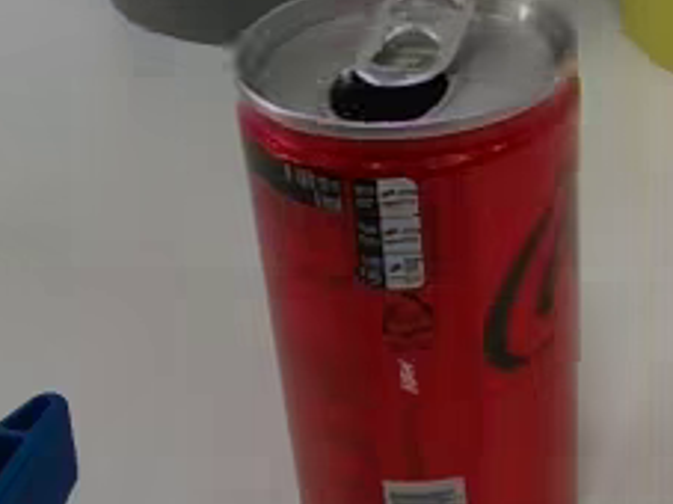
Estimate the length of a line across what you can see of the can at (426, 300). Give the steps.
Physical span ~ 4.8 cm
Opposite edges: (269, 311), (577, 290)
Span in the image = sqrt((577 - 269)**2 + (311 - 290)**2) = 309 px
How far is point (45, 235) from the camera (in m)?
0.32
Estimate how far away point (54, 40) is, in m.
0.43
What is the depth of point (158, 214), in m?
0.33
